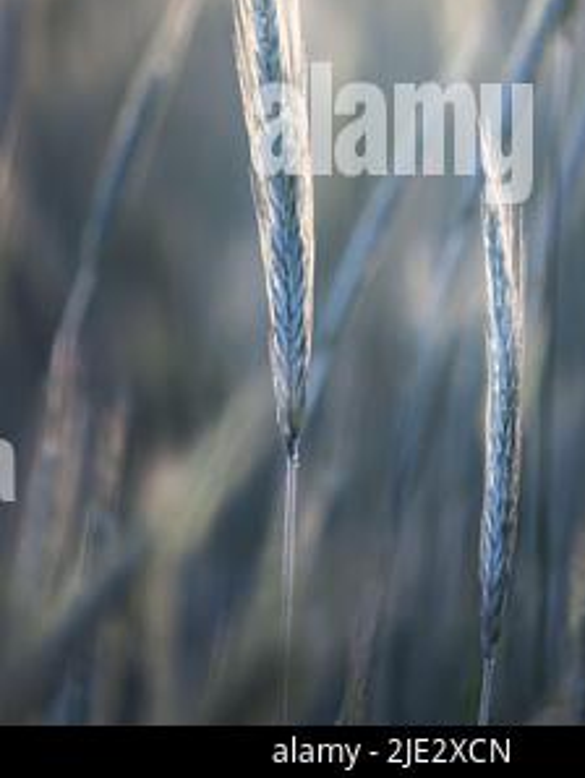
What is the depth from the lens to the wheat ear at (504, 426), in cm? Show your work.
Edges: (493, 138), (486, 722)
Real span across the view ≈ 10.1 cm
Span in pixels = √((493 − 486)² + (722 − 138)²) = 584 px
Focal length ≈ 4770 px
Distance from the camera = focal length × real span ÷ span in pixels = 4770 × 10.1 ÷ 584 = 82.5 cm
